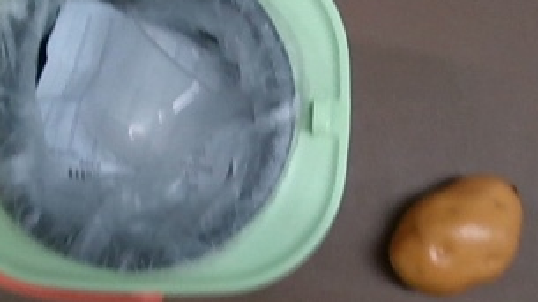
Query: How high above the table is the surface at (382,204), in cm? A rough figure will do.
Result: 0 centimetres
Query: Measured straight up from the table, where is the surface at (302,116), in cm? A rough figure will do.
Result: 18 centimetres
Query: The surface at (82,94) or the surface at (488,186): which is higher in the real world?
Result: The surface at (82,94)
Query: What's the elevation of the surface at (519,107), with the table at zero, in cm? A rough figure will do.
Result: 0 centimetres
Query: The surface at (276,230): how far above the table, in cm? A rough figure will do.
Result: 16 centimetres
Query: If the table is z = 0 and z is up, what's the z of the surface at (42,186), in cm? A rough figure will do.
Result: 18 centimetres
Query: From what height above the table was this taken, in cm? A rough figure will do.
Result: 47 centimetres
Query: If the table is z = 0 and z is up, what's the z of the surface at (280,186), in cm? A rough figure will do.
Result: 17 centimetres
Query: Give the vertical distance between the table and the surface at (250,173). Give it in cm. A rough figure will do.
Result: 17 centimetres
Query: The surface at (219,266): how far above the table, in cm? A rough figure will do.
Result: 16 centimetres
